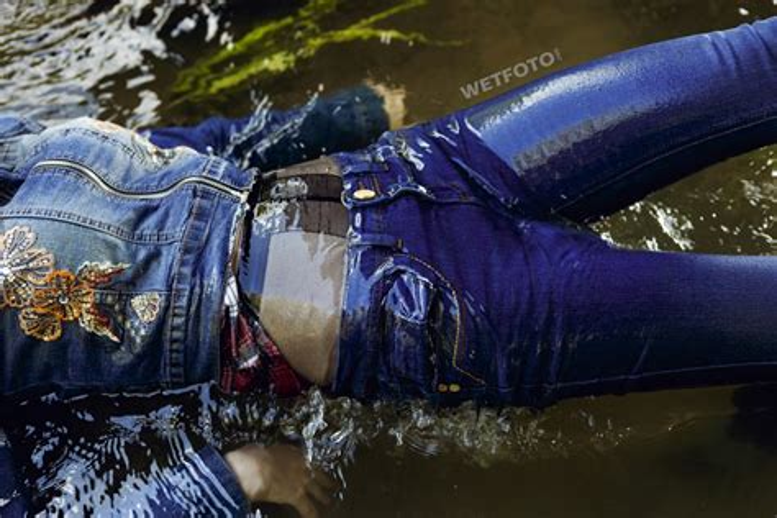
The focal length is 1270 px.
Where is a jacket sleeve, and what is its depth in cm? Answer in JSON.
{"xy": [286, 131], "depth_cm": 184.1}
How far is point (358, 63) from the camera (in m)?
2.14
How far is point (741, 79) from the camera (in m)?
1.45
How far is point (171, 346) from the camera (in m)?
1.43
